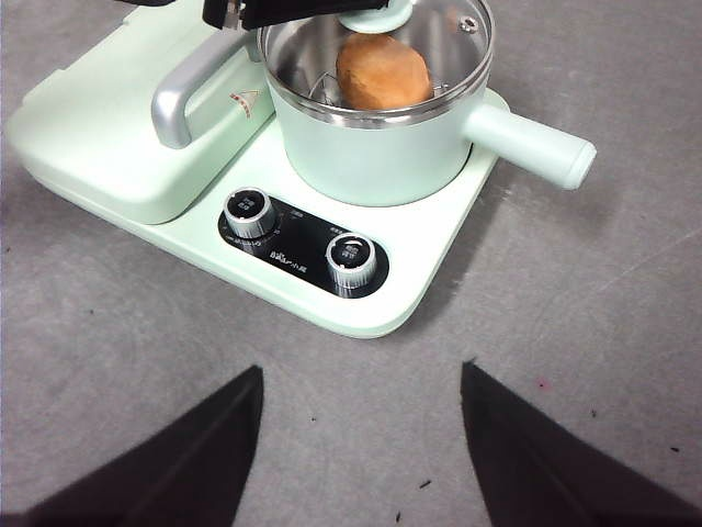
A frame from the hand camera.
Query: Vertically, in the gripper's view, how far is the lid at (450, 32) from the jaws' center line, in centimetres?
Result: 9.6 cm up.
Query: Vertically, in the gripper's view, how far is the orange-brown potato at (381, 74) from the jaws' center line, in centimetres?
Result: 6.9 cm up.
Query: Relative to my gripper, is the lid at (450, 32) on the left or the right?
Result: Right.
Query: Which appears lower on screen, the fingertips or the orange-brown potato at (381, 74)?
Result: The fingertips.
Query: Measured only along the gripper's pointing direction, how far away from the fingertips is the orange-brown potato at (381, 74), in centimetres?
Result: Around 24.7 cm.
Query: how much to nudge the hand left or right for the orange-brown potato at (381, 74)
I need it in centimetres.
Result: 1.4 cm right.
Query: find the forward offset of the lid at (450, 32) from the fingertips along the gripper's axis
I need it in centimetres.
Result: Around 28.0 cm.
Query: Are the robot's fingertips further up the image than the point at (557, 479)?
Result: Yes.
